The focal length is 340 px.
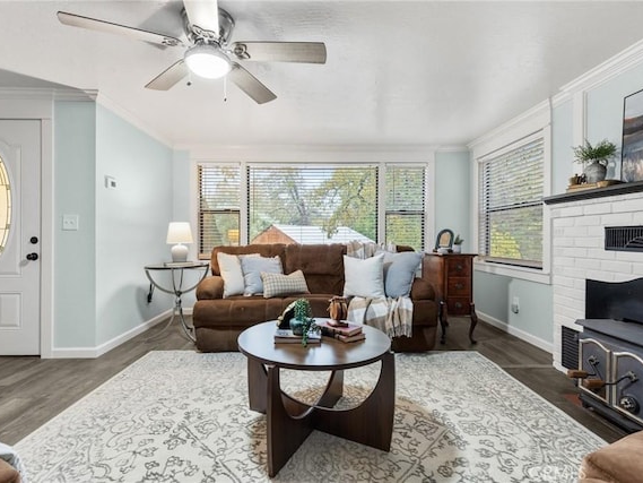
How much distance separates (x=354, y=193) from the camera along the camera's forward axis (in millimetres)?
4836

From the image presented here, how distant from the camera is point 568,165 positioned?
3.08 m

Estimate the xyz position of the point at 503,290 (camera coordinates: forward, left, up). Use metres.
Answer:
(4.00, -2.13, -0.57)

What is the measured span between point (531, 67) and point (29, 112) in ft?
13.8

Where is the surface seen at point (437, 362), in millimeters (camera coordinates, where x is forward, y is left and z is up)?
(2965, -1014, -1056)

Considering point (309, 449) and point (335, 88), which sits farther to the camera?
point (335, 88)

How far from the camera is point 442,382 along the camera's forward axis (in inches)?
100

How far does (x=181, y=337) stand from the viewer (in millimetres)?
3653

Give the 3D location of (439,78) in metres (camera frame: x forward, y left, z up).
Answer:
(2.73, -0.94, 1.31)

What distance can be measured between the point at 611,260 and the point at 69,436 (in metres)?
3.52

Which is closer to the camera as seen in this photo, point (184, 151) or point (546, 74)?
point (546, 74)

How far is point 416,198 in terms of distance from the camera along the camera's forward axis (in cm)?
492

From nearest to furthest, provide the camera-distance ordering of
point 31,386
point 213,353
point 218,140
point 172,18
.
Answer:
point 172,18, point 31,386, point 213,353, point 218,140

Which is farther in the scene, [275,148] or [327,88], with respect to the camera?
[275,148]

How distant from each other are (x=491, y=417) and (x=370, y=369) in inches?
38.3

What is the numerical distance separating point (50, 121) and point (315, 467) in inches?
138

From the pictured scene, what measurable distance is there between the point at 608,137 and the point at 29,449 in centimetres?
425

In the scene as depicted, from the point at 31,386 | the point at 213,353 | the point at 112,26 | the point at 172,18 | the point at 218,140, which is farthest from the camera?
the point at 218,140

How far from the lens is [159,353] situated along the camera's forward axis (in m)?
3.12

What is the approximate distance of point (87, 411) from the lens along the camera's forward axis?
2067 millimetres

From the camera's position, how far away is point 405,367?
2.87 m

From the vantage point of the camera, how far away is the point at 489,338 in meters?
3.67

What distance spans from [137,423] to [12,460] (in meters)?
1.13
